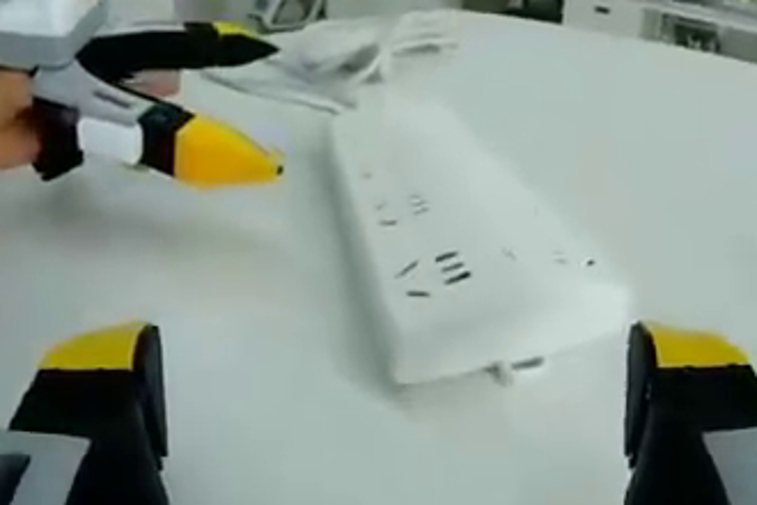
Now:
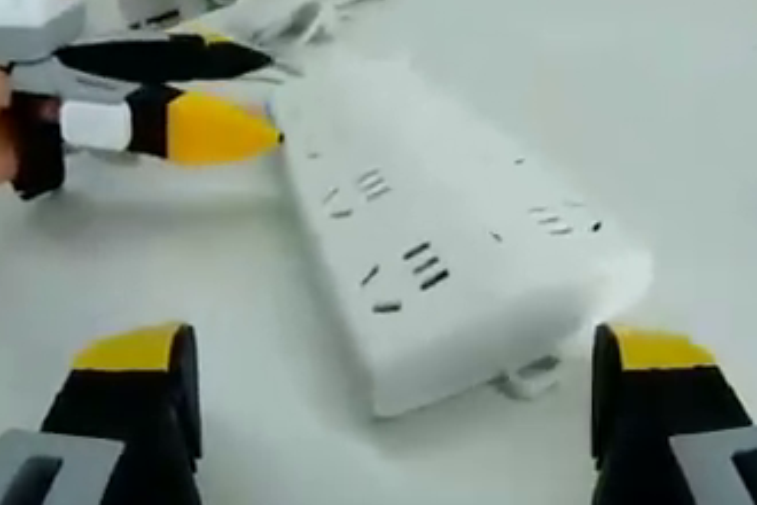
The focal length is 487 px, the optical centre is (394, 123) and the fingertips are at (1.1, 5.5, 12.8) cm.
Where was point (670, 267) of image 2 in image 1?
[651, 310]
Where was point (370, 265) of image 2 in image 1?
[407, 262]
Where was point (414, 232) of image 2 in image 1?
[445, 243]
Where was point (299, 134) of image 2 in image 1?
[354, 157]
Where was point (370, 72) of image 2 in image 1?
[419, 115]
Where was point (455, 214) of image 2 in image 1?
[479, 235]
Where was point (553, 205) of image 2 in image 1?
[559, 241]
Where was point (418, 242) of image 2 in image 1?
[448, 250]
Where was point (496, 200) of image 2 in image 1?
[514, 230]
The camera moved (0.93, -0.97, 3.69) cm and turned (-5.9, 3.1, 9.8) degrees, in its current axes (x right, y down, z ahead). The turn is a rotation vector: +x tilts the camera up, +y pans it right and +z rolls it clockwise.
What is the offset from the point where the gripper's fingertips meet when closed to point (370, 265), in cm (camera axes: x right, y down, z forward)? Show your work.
Same point in image 1: (407, 262)
Lens distortion: small
With the camera's turn undone = (407, 262) rotated by (5.9, -3.1, -9.8) degrees = (399, 207)
Disparity in y = 207 - 265 = -58 px
Pixels from centre = 207 - 123 = 84 px
Depth = (focal length * move down - pixels from centre * move ahead) / disparity = (487 * (-0.97) - 84 * 3.69) / (-58) = (-472.39 - 309.96) / (-58) = -782.35 / (-58) = 13.5 cm
Right of the camera = (x - centre x) * depth / focal length = (370 - 394) * 13.5 / 487 = -0.7 cm
Down from the camera = (y - centre y) * depth / focal length = (265 - 123) * 13.5 / 487 = 3.9 cm
From the fingertips = (right, down, depth) - fingertips = (-0.7, 3.9, 13.5) - (1.1, 5.5, 12.8) = (-1.8, -1.6, 0.7) cm
Between the fingers? maybe
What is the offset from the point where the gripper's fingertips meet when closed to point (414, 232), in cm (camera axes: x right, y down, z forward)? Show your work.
Same point in image 1: (445, 243)
Lens distortion: small
With the camera's turn undone = (445, 243) rotated by (5.9, -3.1, -9.8) degrees = (433, 183)
Disparity in y = 183 - 232 = -49 px
Pixels from centre = 183 - 123 = 60 px
Depth = (focal length * move down - pixels from centre * move ahead) / disparity = (487 * (-0.97) - 60 * 3.69) / (-49) = (-472.39 - 221.4) / (-49) = -693.79 / (-49) = 14.2 cm
Right of the camera = (x - centre x) * depth / focal length = (414 - 394) * 14.2 / 487 = 0.6 cm
Down from the camera = (y - centre y) * depth / focal length = (232 - 123) * 14.2 / 487 = 3.2 cm
From the fingertips = (right, down, depth) - fingertips = (0.6, 3.2, 14.2) - (1.1, 5.5, 12.8) = (-0.5, -2.3, 1.4) cm
Between the fingers? no
